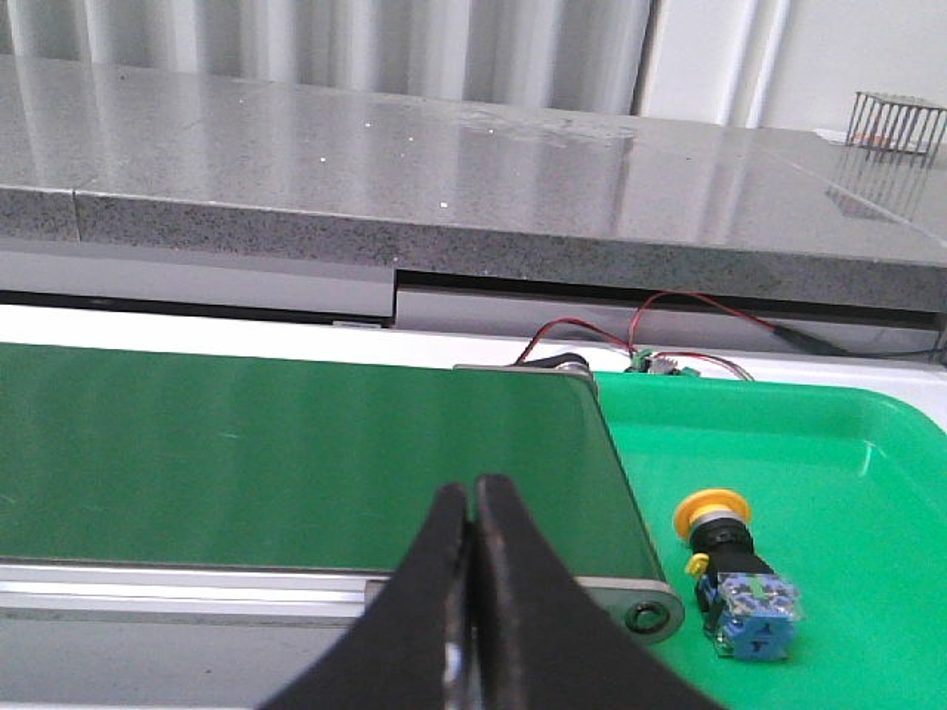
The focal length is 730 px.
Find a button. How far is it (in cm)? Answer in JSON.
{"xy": [731, 571], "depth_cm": 32.4}
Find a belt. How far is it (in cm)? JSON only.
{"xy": [296, 443], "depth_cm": 31.7}
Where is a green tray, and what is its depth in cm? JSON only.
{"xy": [860, 443], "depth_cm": 48.0}
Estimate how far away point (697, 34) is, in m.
1.067
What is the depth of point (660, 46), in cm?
106.9
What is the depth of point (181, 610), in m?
0.255
